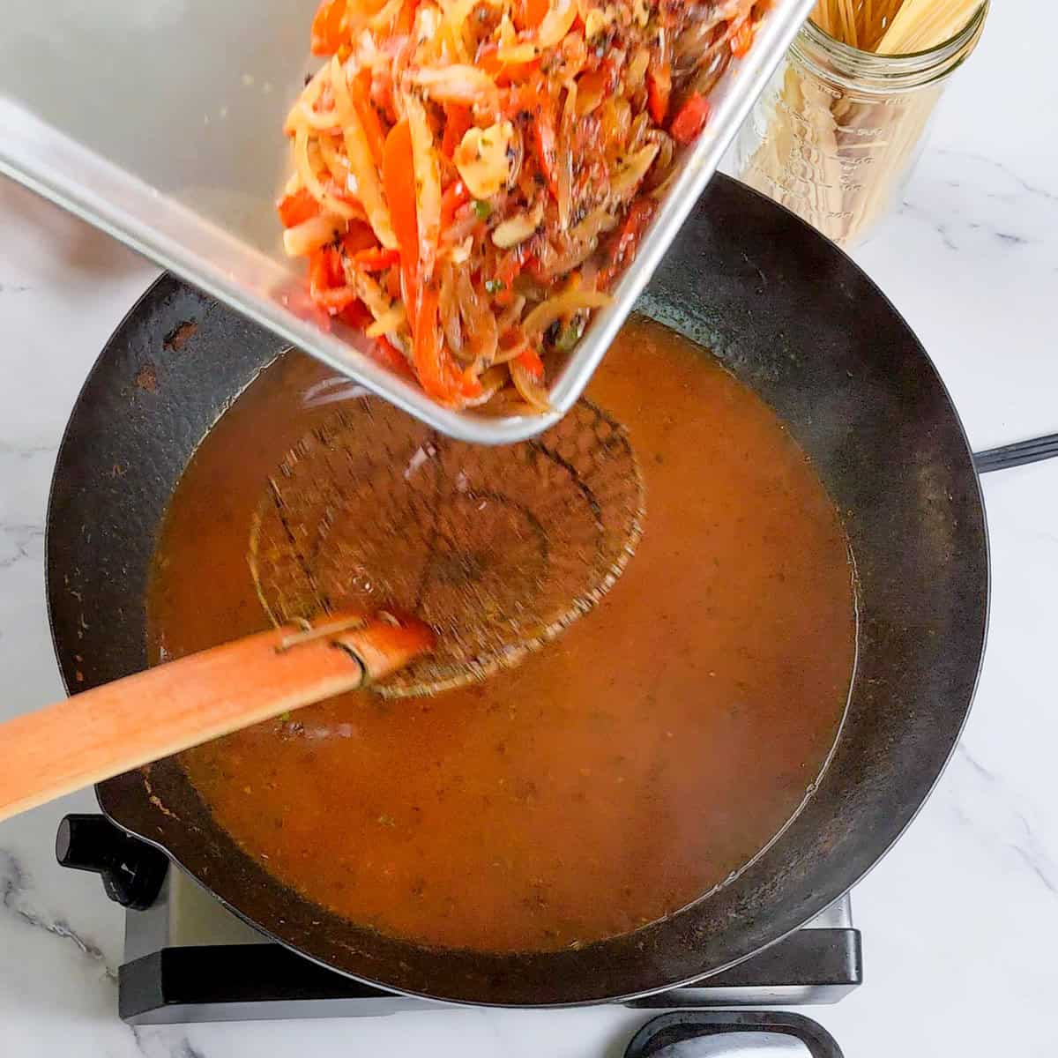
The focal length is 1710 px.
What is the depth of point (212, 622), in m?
0.664
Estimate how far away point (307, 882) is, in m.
0.626
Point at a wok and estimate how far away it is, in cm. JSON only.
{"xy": [827, 413], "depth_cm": 69.1}
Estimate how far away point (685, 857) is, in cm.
63.4
